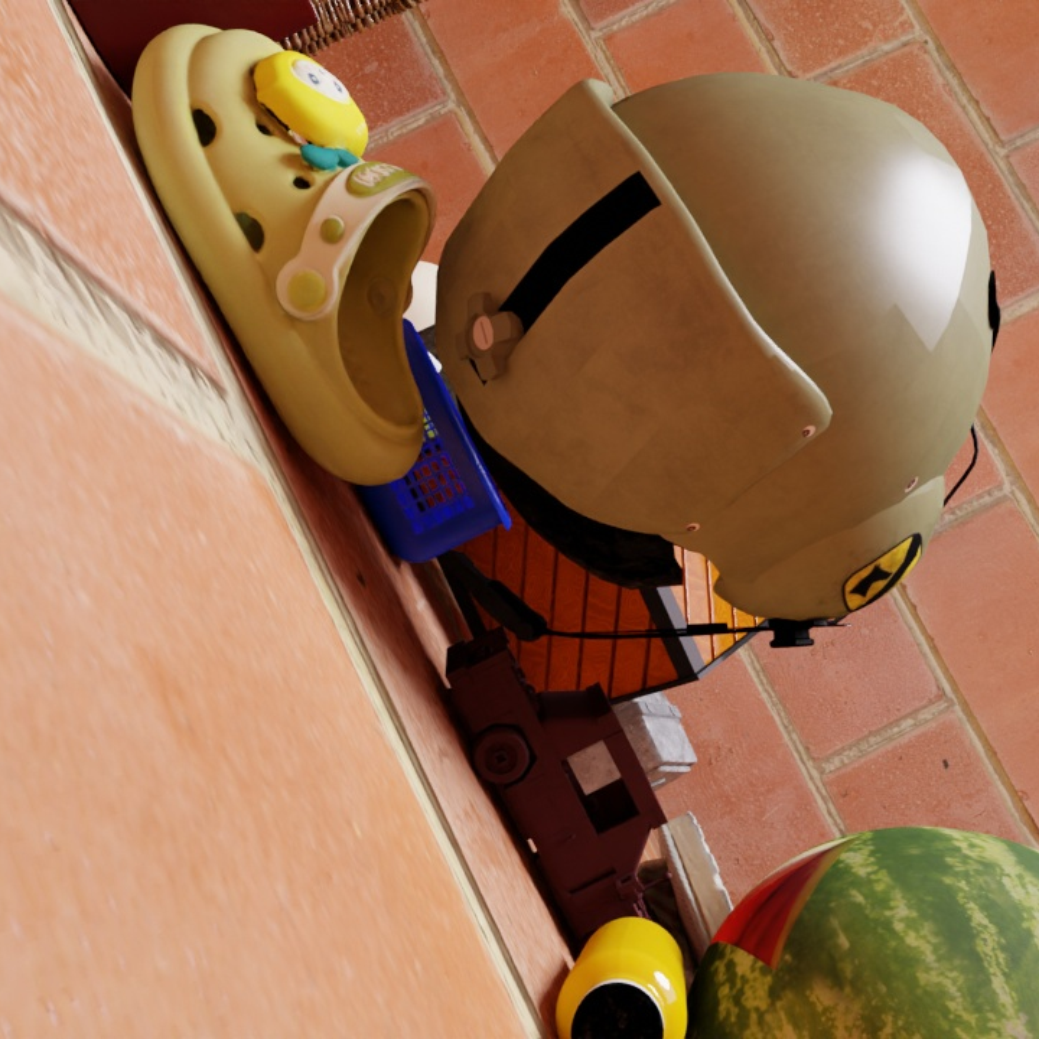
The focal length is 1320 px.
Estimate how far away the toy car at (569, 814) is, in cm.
58.5
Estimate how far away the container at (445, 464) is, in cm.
66.0
